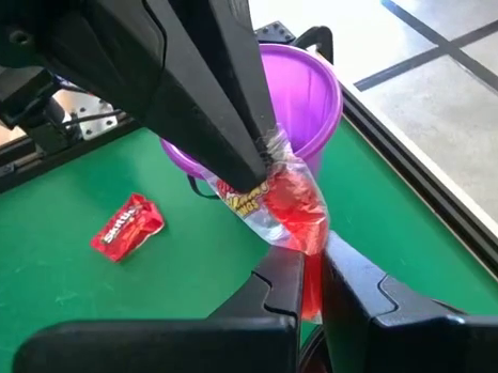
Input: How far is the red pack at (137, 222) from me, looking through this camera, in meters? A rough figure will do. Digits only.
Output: 0.40
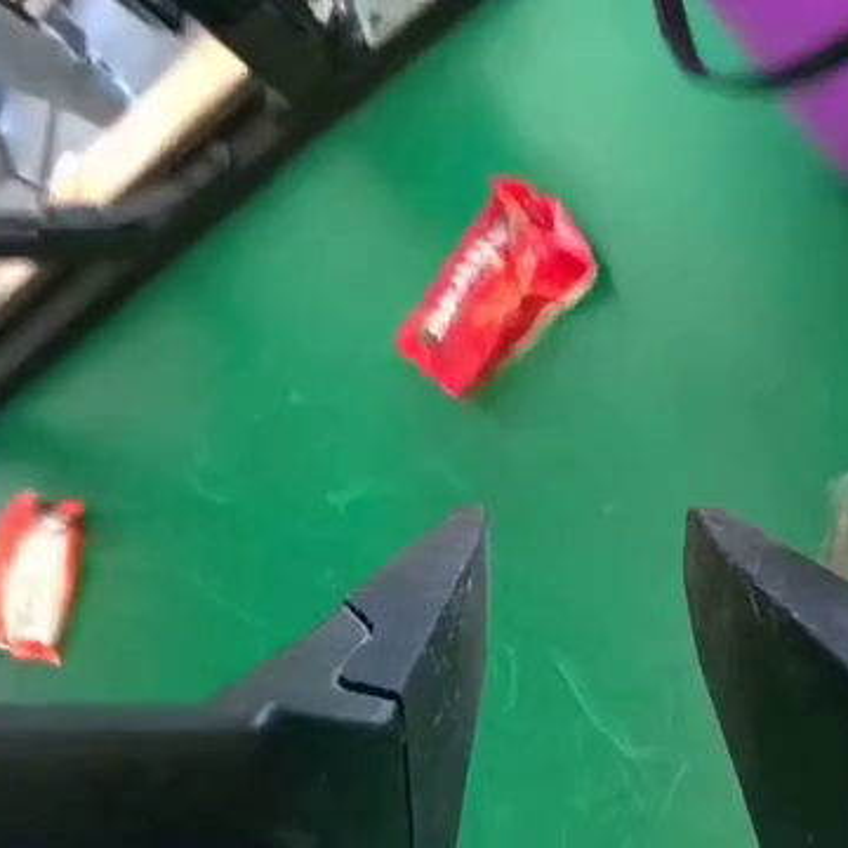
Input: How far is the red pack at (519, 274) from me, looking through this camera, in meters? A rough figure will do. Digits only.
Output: 0.27
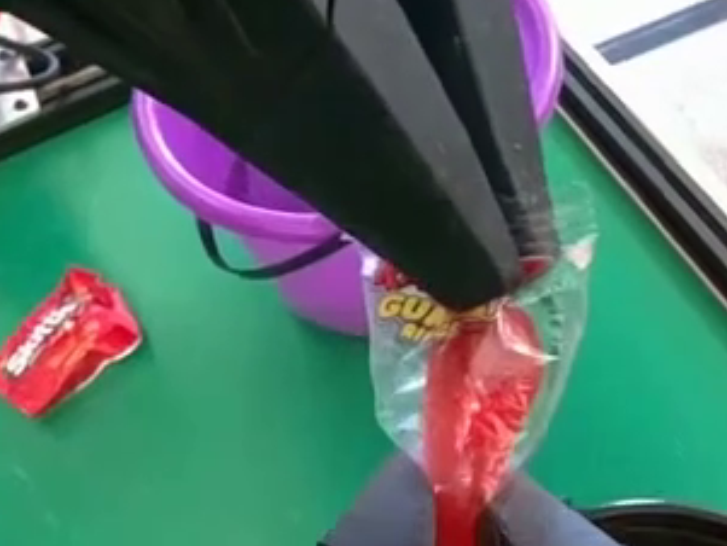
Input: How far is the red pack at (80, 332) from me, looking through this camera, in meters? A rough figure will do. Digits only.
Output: 0.41
